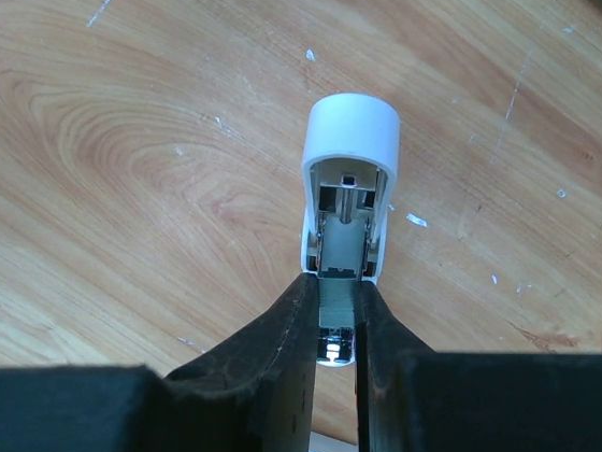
Operator: Quick one: point (498, 258) or point (77, 358), which is farther out from the camera?
Robot: Point (77, 358).
Operator: Give the depth of point (246, 112) relative to the camera. A rough figure will do.
Robot: 167 mm.
Operator: Please tell me the depth of point (515, 297) as seen from the camera. A rough figure will do.
Robot: 170 mm.
Operator: How far from the camera would you say point (573, 109) is? A rough figure will do.
Robot: 153 mm.
Operator: What's the depth to point (354, 50)? A rough figure will do.
Robot: 158 mm.
